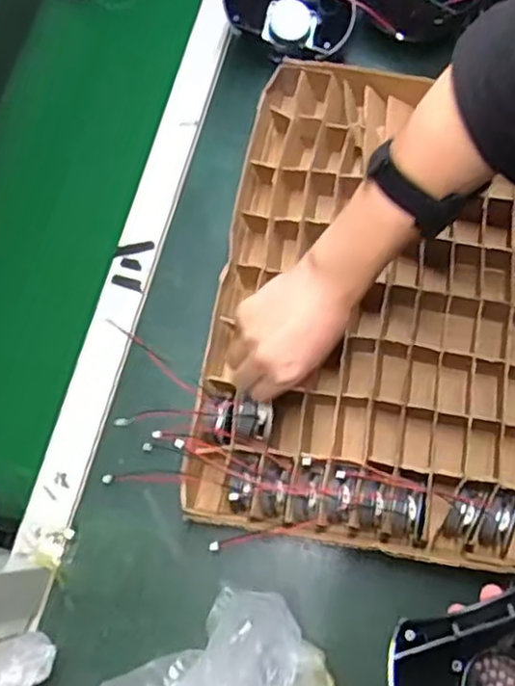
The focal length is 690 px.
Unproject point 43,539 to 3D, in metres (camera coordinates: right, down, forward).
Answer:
(-0.183, 0.171, 0.656)

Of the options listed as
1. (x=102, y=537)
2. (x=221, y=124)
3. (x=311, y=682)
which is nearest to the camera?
(x=311, y=682)

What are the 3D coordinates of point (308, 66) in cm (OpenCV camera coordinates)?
(5.4, -28.2, 69.0)

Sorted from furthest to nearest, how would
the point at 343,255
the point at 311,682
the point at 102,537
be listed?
the point at 102,537 > the point at 311,682 > the point at 343,255

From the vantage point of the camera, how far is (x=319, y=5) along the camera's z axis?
28.23 inches

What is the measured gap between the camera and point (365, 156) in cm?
70.0

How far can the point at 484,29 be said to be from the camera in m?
0.385

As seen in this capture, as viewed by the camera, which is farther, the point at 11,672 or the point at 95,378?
the point at 95,378

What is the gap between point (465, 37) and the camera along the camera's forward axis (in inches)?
15.60

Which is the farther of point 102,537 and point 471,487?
point 102,537

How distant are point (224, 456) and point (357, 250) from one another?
231 mm

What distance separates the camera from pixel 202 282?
27.83 inches

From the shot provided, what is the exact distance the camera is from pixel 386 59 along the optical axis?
737 millimetres

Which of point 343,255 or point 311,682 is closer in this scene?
point 343,255

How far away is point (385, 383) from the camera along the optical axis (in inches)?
26.72

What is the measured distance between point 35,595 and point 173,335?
0.250m

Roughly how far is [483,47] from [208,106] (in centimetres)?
40.4

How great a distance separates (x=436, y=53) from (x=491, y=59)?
36.7 cm

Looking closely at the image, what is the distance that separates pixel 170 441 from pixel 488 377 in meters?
0.300

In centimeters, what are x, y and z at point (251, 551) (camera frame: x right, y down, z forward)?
(-0.1, 18.3, 62.8)

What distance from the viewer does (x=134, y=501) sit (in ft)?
2.135

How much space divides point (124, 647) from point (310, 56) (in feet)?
1.924

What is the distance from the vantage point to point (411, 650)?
0.383m
